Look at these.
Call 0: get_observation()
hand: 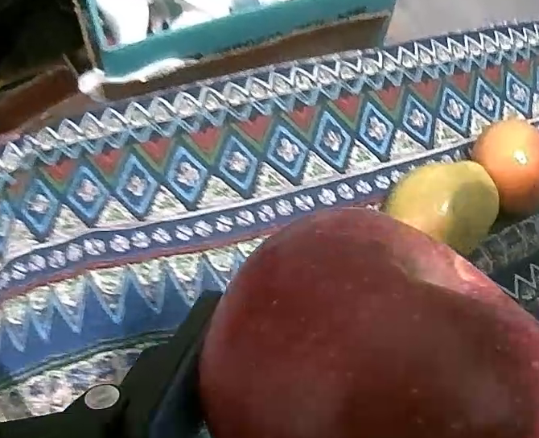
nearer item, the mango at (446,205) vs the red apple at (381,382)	The red apple
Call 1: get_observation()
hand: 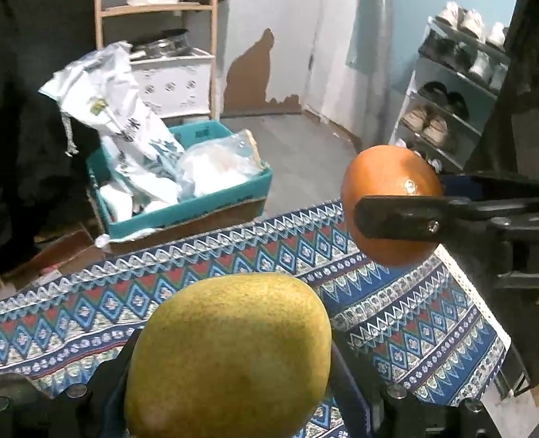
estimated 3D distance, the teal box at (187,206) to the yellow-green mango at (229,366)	46.0 cm
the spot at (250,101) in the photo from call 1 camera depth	169.4 cm
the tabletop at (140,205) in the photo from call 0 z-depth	32.0 cm
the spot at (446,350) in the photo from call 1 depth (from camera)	34.3 cm
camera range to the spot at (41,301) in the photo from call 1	27.3 cm
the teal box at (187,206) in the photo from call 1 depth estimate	50.1 cm
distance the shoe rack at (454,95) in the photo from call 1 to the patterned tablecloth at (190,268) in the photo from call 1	124.1 cm
